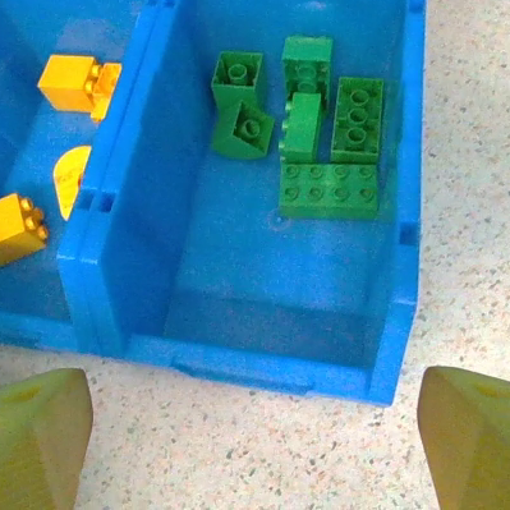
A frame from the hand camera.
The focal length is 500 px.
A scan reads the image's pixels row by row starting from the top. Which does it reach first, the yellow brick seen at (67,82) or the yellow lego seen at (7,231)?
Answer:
the yellow brick
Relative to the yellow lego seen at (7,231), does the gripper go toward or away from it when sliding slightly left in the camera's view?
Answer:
toward
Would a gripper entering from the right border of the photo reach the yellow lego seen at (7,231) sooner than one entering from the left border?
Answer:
no
